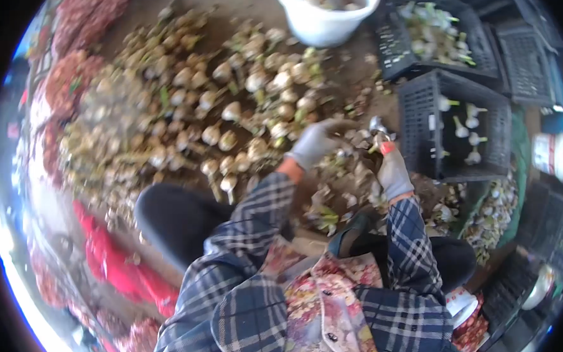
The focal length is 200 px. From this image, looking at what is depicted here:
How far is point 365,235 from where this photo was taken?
0.58m

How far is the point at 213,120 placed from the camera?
0.63 m

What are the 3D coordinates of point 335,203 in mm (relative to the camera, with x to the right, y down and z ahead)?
(183, 95, 650)

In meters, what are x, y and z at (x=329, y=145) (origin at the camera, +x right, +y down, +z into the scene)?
(0.091, -0.058, 0.366)

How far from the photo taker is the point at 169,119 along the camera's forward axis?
1.949ft

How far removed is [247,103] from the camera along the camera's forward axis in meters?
0.63

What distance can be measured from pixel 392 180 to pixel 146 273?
4.136 ft

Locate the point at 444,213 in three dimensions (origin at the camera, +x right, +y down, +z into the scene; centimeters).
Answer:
(64.9, 15.1, 57.6)

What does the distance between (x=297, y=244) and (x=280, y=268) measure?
0.26m

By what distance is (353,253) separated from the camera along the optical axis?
21.83 inches

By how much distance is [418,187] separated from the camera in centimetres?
62.1

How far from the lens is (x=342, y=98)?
0.58 metres

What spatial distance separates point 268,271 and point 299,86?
51.9cm

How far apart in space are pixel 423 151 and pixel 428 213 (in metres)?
0.34

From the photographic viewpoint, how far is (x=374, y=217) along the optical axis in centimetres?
62.4

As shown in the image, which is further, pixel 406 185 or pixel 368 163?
pixel 368 163

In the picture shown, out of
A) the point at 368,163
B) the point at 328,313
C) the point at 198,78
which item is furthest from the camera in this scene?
the point at 198,78

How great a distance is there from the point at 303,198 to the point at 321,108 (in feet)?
1.00

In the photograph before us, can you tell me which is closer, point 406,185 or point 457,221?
point 406,185

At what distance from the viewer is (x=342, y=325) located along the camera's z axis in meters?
0.18

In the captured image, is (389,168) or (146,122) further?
(146,122)

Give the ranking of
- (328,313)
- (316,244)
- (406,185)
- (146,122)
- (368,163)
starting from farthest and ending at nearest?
(316,244) → (146,122) → (368,163) → (406,185) → (328,313)

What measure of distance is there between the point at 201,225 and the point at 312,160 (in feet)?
0.83
